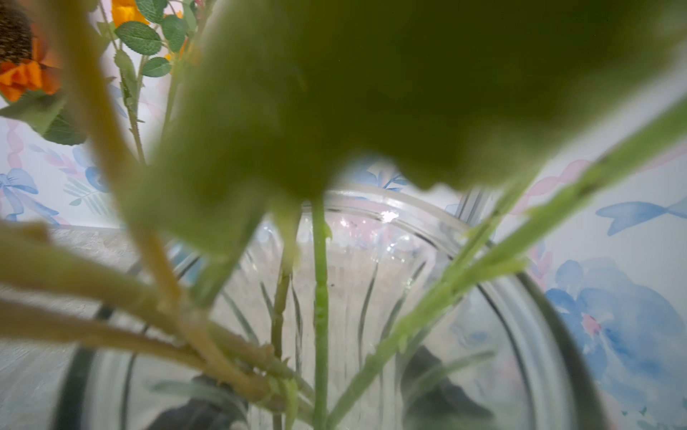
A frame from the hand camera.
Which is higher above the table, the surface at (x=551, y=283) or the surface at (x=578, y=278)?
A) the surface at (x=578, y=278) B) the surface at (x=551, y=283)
A
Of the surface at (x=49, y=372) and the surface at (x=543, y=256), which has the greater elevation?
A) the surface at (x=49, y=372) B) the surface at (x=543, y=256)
B
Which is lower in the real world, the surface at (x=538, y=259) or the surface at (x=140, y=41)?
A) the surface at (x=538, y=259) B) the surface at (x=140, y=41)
A
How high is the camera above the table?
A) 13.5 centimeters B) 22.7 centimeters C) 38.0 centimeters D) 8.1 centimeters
C
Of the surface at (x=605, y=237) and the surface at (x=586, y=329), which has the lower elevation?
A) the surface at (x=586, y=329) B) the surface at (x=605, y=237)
A
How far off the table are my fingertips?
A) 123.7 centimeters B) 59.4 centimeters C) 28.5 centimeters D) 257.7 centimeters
C
